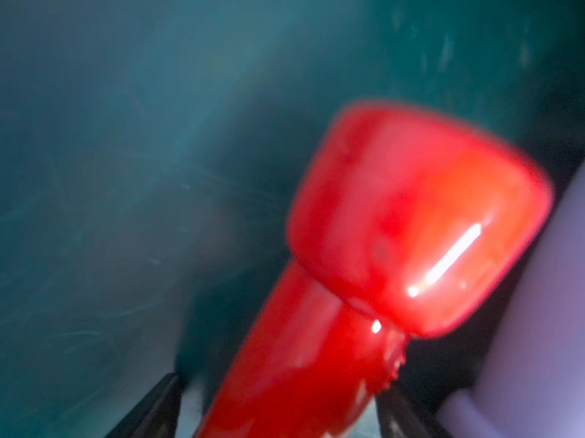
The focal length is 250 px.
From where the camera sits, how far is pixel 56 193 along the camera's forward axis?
76 mm

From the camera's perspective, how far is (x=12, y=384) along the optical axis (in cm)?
8.8

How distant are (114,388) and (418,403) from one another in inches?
4.37

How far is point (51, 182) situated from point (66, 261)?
26 millimetres

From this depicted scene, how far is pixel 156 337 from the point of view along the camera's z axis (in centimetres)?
8.8

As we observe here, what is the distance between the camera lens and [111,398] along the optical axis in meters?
0.09

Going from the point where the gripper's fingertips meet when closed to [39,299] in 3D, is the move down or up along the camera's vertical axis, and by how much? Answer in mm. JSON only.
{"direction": "up", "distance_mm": 27}

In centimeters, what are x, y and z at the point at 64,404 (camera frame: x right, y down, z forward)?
(-9.3, 7.1, 9.1)

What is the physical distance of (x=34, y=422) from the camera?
9.1 cm

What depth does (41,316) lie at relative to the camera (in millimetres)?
84

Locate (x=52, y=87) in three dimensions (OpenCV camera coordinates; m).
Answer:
(-0.073, -0.038, 0.071)

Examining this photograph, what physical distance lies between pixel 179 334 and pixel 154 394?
1.9 cm

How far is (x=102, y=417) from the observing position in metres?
0.09

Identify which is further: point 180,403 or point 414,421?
point 180,403

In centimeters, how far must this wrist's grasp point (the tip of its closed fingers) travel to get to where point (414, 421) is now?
4.7

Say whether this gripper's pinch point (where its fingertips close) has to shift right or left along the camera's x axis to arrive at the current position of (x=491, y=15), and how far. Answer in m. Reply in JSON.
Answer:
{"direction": "right", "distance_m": 0.063}

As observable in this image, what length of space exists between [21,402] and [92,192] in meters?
0.09

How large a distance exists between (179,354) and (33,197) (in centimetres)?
7.1

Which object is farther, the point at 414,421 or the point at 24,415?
the point at 24,415

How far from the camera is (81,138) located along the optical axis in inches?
2.91

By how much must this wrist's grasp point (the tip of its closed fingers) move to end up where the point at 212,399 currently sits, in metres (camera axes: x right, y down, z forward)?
(-0.027, 0.014, 0.001)

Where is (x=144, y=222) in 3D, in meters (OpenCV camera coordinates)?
(-0.050, 0.001, 0.080)

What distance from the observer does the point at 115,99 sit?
7.3 cm
